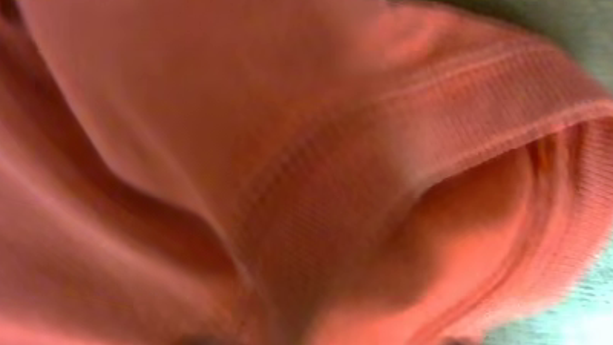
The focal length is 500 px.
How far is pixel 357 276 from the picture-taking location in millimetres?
101

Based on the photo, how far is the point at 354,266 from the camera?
3.97 inches

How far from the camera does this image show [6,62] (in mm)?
130

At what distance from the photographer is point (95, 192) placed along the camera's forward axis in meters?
0.126

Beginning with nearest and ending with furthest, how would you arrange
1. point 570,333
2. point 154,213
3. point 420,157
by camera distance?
point 420,157 → point 154,213 → point 570,333

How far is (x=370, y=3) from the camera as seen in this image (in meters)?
0.105

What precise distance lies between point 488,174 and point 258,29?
57 mm

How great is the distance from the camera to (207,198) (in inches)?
4.18

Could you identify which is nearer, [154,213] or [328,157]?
[328,157]

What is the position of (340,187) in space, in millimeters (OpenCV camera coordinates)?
(7, 3, 100)

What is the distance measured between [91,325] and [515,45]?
0.421 feet

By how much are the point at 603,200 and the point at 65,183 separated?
0.127 meters

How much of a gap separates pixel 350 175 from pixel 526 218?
0.128 ft

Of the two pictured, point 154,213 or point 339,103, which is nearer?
point 339,103

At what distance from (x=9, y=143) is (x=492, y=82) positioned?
0.385ft

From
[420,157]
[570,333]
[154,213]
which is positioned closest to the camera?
[420,157]

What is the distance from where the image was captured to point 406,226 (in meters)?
0.101

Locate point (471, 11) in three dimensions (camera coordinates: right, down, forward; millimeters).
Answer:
(41, -40, 122)

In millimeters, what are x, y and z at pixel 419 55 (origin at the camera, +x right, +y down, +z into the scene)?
(23, -24, 101)

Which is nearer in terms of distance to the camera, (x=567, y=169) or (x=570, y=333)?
(x=567, y=169)

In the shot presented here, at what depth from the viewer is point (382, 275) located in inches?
4.03

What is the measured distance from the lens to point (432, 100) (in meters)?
0.098

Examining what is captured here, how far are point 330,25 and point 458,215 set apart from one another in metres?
0.047
